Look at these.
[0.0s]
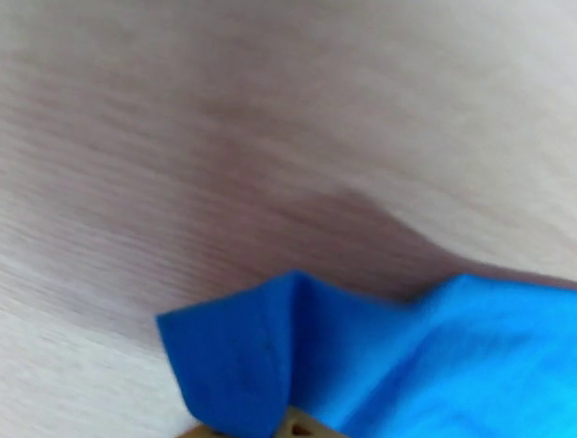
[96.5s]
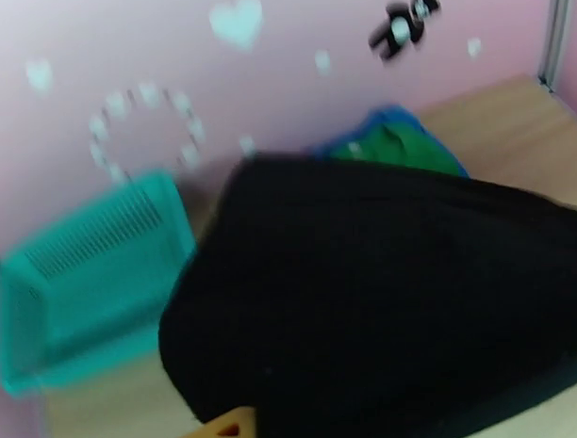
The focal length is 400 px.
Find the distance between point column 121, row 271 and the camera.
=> 59.7 cm.
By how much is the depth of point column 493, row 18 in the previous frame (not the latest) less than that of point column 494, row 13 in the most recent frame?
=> 46.8 cm.
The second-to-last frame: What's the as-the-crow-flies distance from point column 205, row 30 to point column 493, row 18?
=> 8.2 cm.
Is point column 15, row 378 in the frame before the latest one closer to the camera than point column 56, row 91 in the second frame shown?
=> Yes.
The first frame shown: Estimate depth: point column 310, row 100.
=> 9.1 cm.
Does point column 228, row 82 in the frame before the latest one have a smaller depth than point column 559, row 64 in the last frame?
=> Yes.
